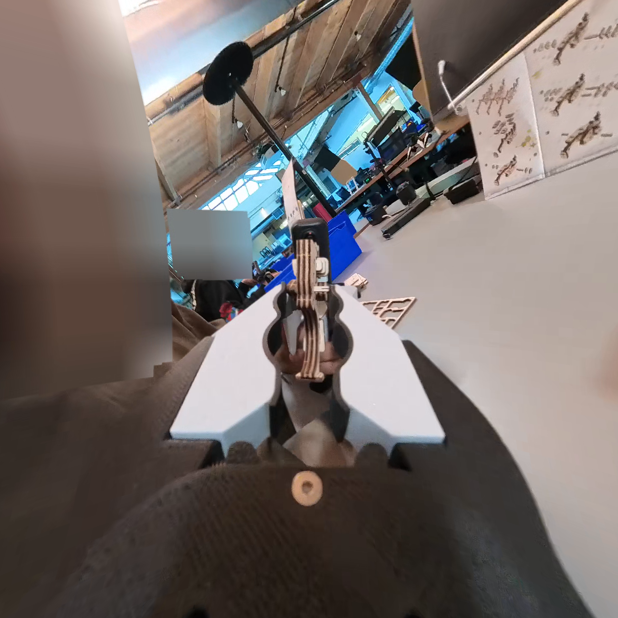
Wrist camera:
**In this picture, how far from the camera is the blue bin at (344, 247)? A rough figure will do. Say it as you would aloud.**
seventy-four centimetres

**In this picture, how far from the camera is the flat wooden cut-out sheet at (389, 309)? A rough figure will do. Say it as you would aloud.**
thirty-seven centimetres

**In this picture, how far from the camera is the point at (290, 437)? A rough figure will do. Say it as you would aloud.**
thirty centimetres

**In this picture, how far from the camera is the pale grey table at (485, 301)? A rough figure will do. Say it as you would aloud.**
twenty-six centimetres

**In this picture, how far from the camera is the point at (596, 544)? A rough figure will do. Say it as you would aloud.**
ten centimetres

